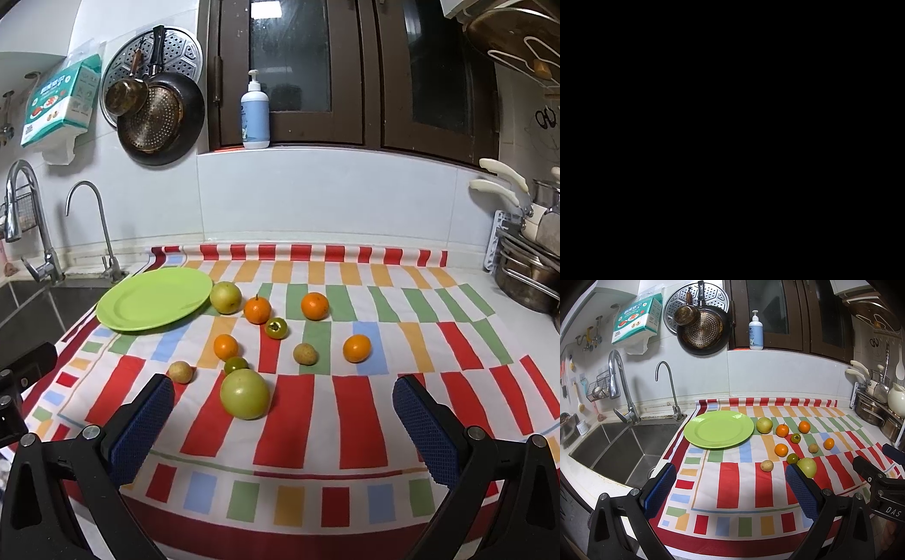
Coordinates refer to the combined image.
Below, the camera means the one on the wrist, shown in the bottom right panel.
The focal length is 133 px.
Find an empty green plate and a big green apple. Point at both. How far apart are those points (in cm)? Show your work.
Empty green plate: at (718, 429), depth ≈ 42.6 cm
Big green apple: at (808, 466), depth ≈ 22.6 cm
Offset across the image ≈ 21.0 cm
Depth offset = 42.6 − 22.6 = 20.0 cm
Distance = √(offset across the image² + depth offset²) = √(21.0² + 20.0²) = 29.0 cm
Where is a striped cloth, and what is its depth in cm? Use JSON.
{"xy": [754, 485], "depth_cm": 24.8}
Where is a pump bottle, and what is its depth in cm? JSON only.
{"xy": [756, 332], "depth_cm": 44.1}
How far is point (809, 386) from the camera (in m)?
0.541
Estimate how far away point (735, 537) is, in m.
0.158
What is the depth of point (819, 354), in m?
0.501
